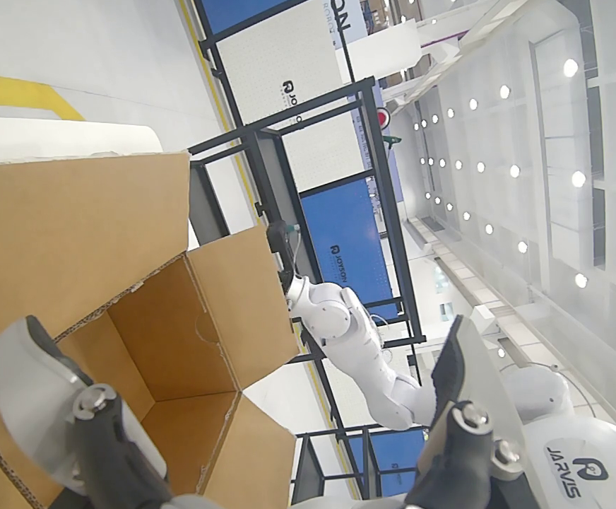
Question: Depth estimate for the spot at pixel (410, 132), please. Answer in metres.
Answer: 6.365 metres.

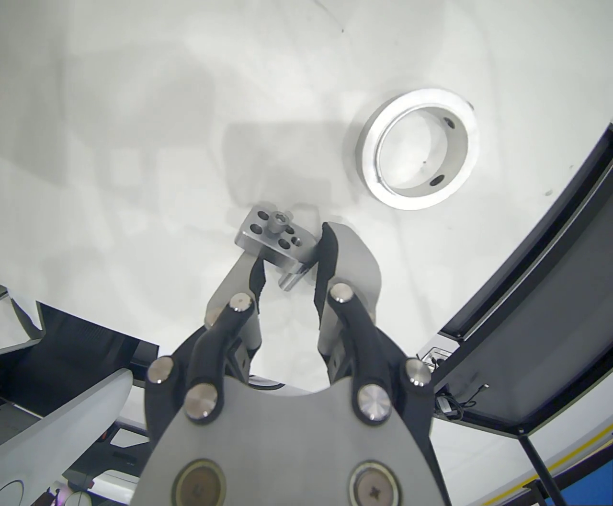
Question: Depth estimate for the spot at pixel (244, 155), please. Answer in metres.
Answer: 0.111 metres.

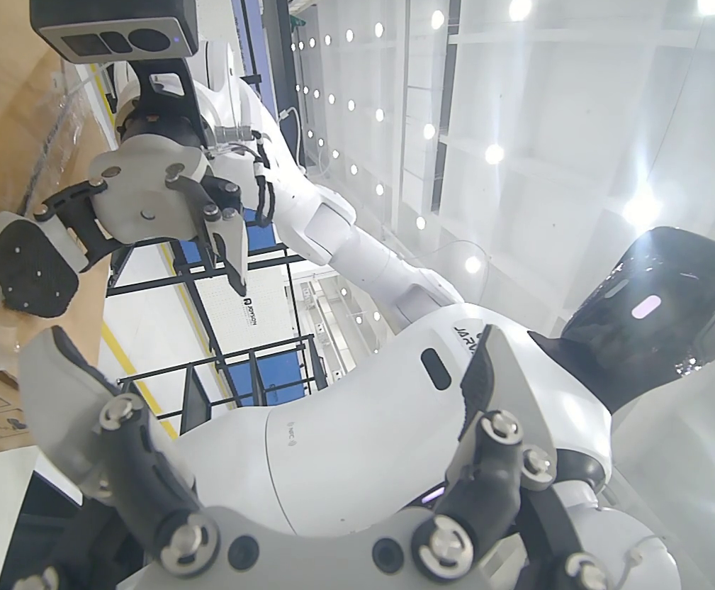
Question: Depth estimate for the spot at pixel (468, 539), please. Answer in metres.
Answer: 0.058 metres.

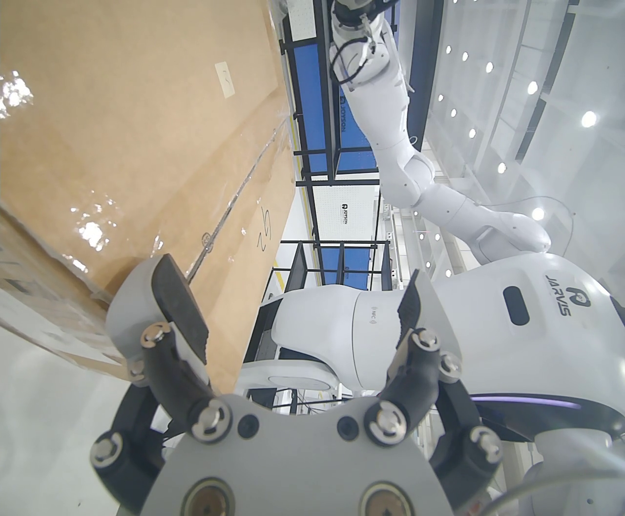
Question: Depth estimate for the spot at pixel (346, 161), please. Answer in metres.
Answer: 2.968 metres.

